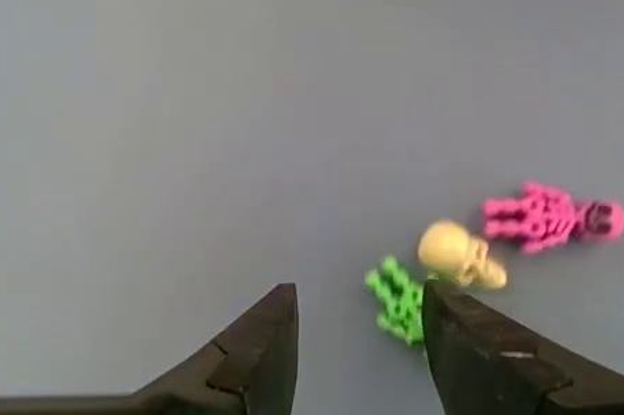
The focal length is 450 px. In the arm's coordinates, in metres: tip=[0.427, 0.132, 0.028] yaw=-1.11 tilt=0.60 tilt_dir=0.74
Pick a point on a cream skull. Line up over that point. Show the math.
Cream skull: at (460, 255)
Going straight down, the gripper lands at: (363, 316)
Offset right in the image ≈ 0.028 m
Offset up in the image ≈ 0.015 m
Image right, in the arm's axes = (cos(yaw), sin(yaw)) = (cos(-1.11), sin(-1.11)) = (0.445, -0.896)
Image up, in the arm's axes = (-sin(yaw), cos(yaw)) = (0.896, 0.445)
Move = offset right × image right + offset up × image up = 0.028 × (0.445, -0.896) + 0.015 × (0.896, 0.445) = (0.026, -0.018) m
Goal = tip + move = (0.427, 0.132) + (0.026, -0.018) = (0.453, 0.114) m
Length of the move = √(0.026² + (-0.018)²) = 0.032 m
Lined up before moving (within 0.02 m)? 0.032 ≥ 0.02, so no
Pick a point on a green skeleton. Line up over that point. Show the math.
Green skeleton: at (397, 302)
Going straight down, the gripper lands at: (363, 316)
Offset right in the image ≈ 0.011 m
Offset up in the image ≈ 0.004 m
Image right, in the arm's axes = (cos(yaw), sin(yaw)) = (cos(-1.11), sin(-1.11)) = (0.445, -0.896)
Image up, in the arm's axes = (-sin(yaw), cos(yaw)) = (0.896, 0.445)
Move = offset right × image right + offset up × image up = 0.011 × (0.445, -0.896) + 0.004 × (0.896, 0.445) = (0.008, -0.008) m
Goal = tip + move = (0.427, 0.132) + (0.008, -0.008) = (0.435, 0.124) m
Length of the move = √(0.008² + (-0.008)²) = 0.011 m
Lined up before moving (within 0.02 m)? 0.011 < 0.02, so yes
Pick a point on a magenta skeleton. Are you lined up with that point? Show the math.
Magenta skeleton: at (551, 216)
Going straight down, the gripper lands at: (363, 316)
Offset right in the image ≈ 0.054 m
Offset up in the image ≈ 0.027 m
Image right, in the arm's axes = (cos(yaw), sin(yaw)) = (cos(-1.11), sin(-1.11)) = (0.445, -0.896)
Image up, in the arm's axes = (-sin(yaw), cos(yaw)) = (0.896, 0.445)
Move = offset right × image right + offset up × image up = 0.054 × (0.445, -0.896) + 0.027 × (0.896, 0.445) = (0.048, -0.036) m
Goal = tip + move = (0.427, 0.132) + (0.048, -0.036) = (0.475, 0.096) m
Length of the move = √(0.048² + (-0.036)²) = 0.060 m
Lined up (within 0.02 m)? 0.060 ≥ 0.02, so no
